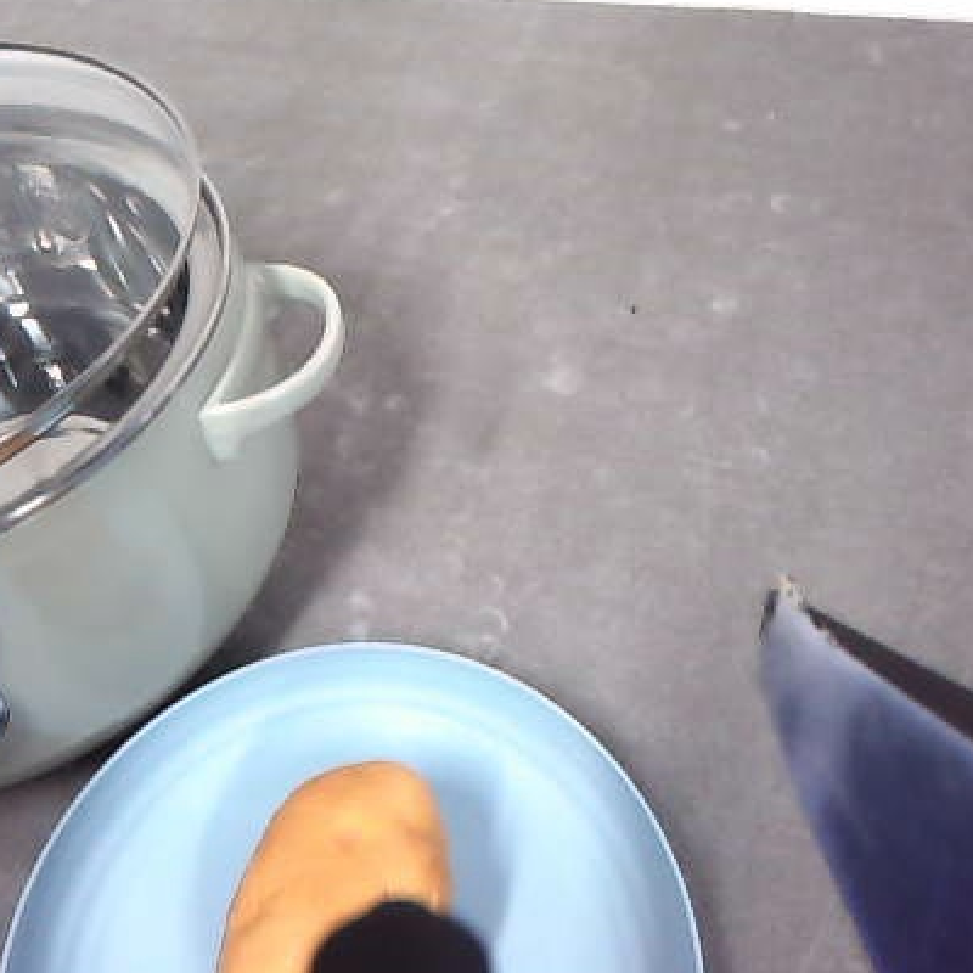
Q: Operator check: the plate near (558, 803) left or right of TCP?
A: right
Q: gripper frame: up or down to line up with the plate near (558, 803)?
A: down
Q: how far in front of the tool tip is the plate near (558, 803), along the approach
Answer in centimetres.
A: 17.1
